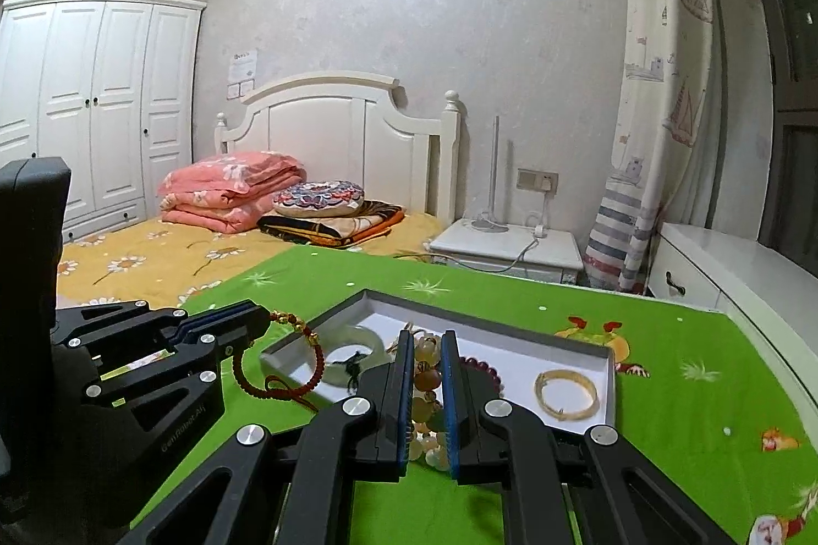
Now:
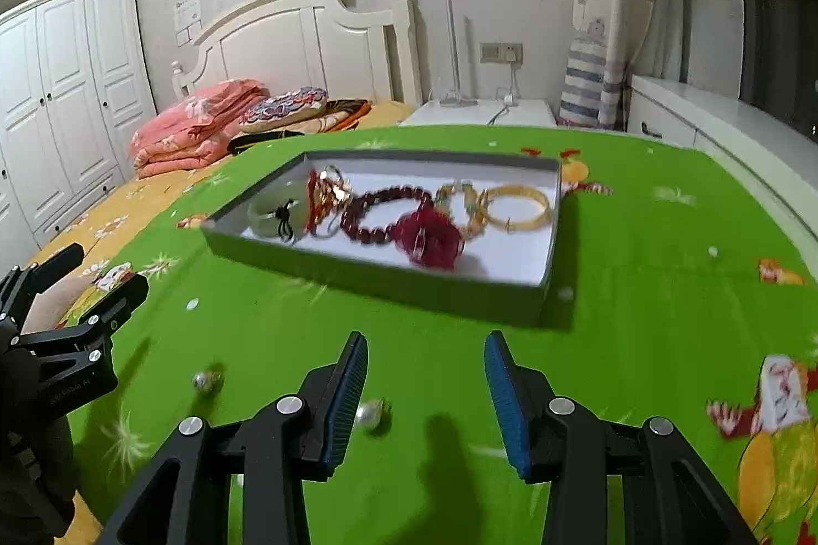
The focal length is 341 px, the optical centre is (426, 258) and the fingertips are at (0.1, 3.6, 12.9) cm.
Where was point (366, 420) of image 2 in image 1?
out of view
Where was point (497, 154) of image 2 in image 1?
[554, 335]
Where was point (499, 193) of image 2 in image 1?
[553, 376]
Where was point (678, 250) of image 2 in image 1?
[700, 431]
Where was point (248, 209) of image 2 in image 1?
[306, 343]
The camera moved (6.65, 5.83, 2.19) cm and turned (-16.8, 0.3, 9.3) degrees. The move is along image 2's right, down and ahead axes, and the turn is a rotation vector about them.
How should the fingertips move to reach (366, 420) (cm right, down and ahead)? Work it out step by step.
Match in image 1: out of view, so can't triangulate
Estimated depth ≈ 14.1 cm
Right of the camera ≈ -2.8 cm
Down from the camera ≈ 7.4 cm
From the fingertips = (right, down, depth) − fingertips = (-2.8, 7.4, 14.1) − (0.1, 3.6, 12.9) = (-2.9, 3.8, 1.2) cm
Between the fingers? no
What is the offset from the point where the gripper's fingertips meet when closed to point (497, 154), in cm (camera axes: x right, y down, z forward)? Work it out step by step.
Match in image 1: (554, 335)
Lens distortion: too large to triangulate
Estimated depth ≈ 29.9 cm
Right of the camera ≈ 6.5 cm
Down from the camera ≈ -9.7 cm
From the fingertips = (right, down, depth) − fingertips = (6.5, -9.7, 29.9) − (0.1, 3.6, 12.9) = (6.4, -13.3, 17.0) cm
Between the fingers? no
